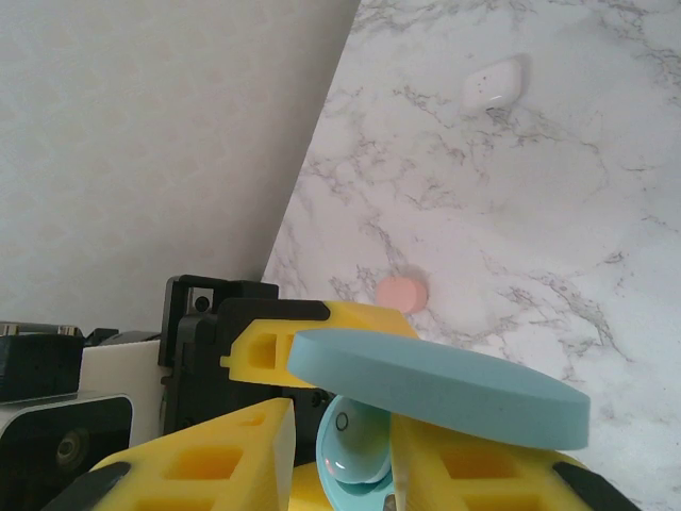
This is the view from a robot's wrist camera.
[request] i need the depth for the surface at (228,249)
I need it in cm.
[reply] around 71.8 cm
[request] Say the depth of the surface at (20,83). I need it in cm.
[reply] around 47.1 cm
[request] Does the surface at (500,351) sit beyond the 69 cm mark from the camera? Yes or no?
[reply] no
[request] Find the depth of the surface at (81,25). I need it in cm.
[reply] around 48.5 cm
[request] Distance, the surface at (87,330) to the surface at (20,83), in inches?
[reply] around 13.7 in
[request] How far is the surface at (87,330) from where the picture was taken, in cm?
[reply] around 62.8 cm
